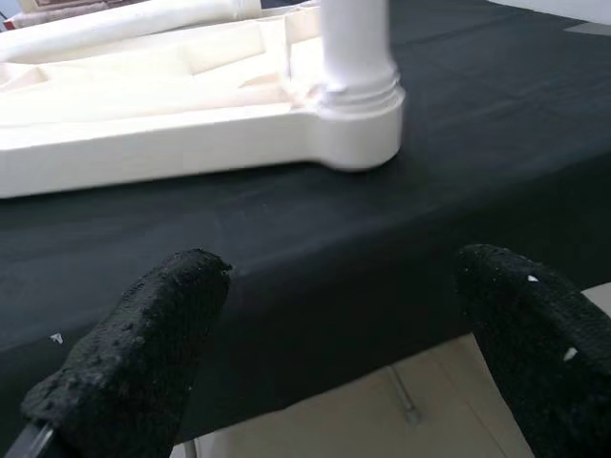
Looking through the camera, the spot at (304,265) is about 17 cm away.
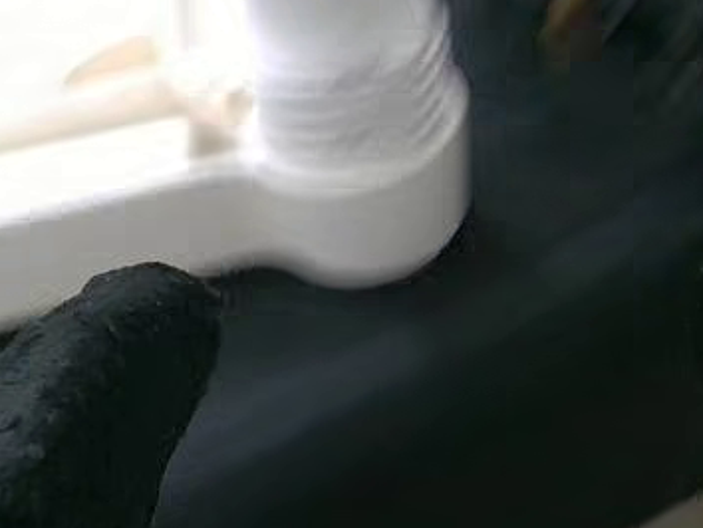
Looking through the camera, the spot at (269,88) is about 19 cm away.
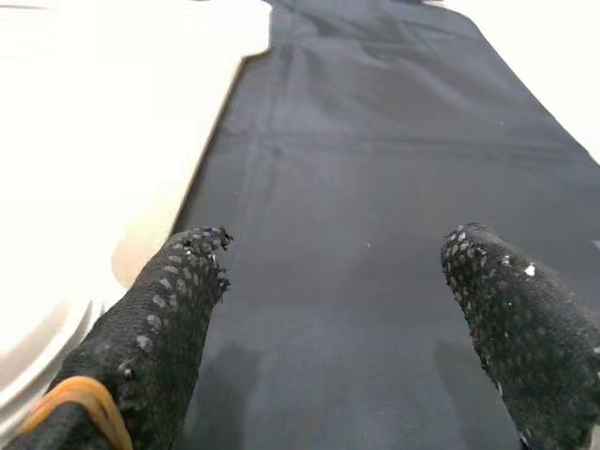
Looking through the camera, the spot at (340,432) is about 15 cm away.
